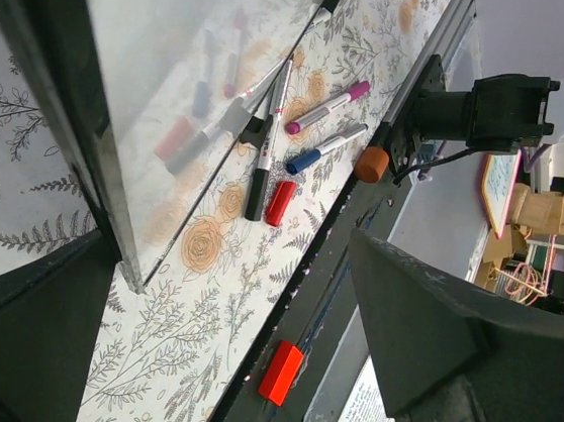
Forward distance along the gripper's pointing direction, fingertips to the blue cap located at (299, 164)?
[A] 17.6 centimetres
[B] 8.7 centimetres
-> [A] 17.6 centimetres
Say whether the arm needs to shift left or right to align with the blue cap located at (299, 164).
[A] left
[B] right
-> [B] right
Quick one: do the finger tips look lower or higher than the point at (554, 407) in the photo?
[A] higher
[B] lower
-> [A] higher
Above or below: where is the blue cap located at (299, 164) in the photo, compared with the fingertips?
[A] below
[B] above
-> [B] above
